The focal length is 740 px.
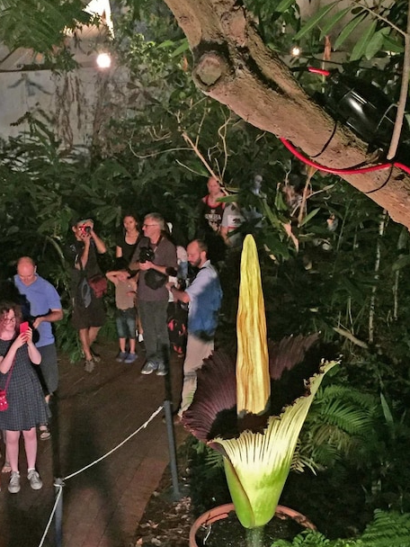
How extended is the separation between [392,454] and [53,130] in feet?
20.6

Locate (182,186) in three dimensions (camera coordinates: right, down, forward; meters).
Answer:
(-0.24, -0.91, 7.75)

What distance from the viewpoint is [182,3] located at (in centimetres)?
99

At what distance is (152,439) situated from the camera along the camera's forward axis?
5099mm

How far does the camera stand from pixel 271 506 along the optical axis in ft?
10.7

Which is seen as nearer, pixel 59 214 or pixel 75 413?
pixel 75 413

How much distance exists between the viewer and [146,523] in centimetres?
414

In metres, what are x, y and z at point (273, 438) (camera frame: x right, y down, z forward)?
(0.29, 0.70, 3.16)

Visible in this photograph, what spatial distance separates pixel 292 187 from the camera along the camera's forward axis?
513 centimetres

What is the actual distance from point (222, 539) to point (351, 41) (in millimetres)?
4485

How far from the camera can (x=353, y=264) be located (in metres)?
4.72

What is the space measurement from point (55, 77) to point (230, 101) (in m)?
7.93

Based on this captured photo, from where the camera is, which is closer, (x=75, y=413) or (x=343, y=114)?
(x=343, y=114)

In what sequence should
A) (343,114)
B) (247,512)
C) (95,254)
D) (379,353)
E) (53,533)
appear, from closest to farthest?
(343,114), (247,512), (53,533), (379,353), (95,254)

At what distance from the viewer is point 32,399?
14.0 feet

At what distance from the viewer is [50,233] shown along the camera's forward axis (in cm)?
754

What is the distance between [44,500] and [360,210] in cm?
260

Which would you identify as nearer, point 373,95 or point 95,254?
point 373,95

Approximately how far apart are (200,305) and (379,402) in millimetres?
1331

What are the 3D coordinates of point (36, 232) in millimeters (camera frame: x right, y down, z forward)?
(-1752, -425, 7558)

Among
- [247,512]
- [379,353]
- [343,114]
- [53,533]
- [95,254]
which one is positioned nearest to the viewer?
[343,114]

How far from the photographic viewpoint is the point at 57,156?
26.5 ft

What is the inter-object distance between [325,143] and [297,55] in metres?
1.86
